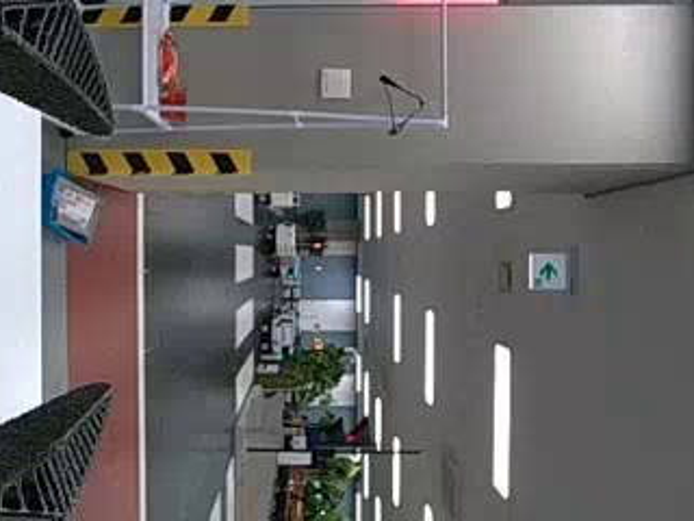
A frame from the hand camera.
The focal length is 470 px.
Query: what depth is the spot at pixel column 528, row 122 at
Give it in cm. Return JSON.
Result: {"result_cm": 203.4}
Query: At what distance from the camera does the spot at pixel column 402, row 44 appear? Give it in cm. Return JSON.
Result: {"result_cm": 200.0}
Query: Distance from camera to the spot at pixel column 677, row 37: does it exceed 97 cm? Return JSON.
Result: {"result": true}
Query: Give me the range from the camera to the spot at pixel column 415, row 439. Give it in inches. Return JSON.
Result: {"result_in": 294.6}
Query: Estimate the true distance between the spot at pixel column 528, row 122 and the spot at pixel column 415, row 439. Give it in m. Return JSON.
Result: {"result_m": 6.418}
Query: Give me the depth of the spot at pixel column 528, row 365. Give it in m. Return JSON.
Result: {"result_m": 3.683}
